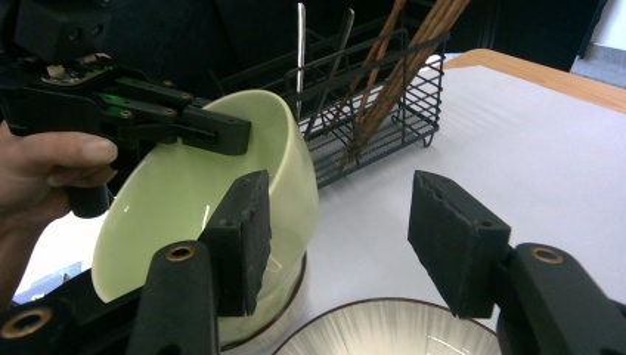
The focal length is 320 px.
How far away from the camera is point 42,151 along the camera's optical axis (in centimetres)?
16.7

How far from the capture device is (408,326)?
0.204 metres

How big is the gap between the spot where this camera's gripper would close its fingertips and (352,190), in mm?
231

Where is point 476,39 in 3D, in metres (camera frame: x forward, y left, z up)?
(1.373, -0.711, 0.596)

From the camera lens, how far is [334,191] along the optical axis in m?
0.345

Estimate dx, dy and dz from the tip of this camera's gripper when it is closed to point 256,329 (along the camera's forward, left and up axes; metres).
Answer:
(0.072, 0.041, -0.079)

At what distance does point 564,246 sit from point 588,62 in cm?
184.3

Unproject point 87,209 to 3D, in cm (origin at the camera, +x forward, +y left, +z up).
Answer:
(22.5, 15.9, -2.3)

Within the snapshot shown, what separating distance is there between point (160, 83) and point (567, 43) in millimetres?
1445

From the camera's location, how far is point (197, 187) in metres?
0.212

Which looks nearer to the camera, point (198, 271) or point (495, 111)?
point (198, 271)

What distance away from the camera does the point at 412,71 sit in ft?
0.951

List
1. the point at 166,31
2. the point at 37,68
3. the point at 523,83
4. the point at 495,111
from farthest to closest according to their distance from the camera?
1. the point at 166,31
2. the point at 523,83
3. the point at 495,111
4. the point at 37,68

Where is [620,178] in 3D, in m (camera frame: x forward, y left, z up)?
(0.284, -0.276, -0.001)

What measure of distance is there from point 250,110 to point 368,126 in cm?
16.0

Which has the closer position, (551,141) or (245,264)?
(245,264)

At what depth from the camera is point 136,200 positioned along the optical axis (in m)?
0.190

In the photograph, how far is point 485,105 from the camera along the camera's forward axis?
0.400 m

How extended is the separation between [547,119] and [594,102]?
0.247 ft

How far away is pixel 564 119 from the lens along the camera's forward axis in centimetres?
35.4

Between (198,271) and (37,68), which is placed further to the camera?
(37,68)

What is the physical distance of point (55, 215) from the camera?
0.220 metres

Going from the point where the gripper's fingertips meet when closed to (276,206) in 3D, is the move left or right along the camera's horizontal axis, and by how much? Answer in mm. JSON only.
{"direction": "left", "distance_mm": 22}

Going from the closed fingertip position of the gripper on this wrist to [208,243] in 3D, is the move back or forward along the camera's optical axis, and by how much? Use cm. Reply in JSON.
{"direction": "back", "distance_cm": 4.0}

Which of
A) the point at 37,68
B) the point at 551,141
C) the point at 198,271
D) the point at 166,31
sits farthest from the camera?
the point at 166,31

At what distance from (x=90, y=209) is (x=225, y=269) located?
205mm

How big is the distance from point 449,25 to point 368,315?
0.800ft
